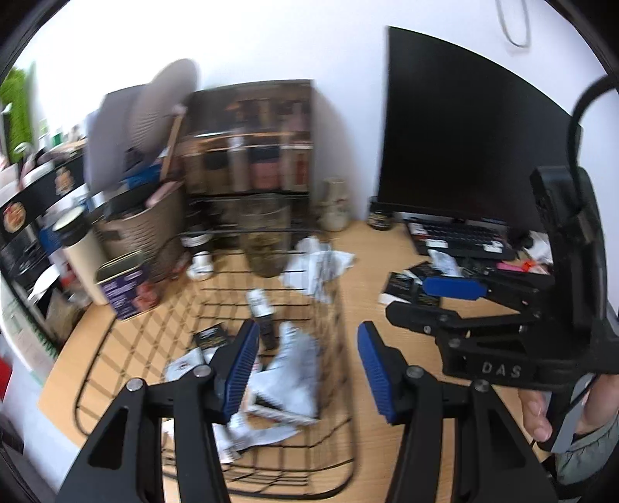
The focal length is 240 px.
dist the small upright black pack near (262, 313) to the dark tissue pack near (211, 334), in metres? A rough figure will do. 0.08 metres
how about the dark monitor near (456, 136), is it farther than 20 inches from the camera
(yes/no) no
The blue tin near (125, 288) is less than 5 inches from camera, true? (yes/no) no
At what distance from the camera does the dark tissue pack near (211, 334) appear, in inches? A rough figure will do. 11 inches
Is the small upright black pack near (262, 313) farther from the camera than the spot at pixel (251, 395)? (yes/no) yes
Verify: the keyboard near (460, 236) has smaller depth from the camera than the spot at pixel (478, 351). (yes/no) no
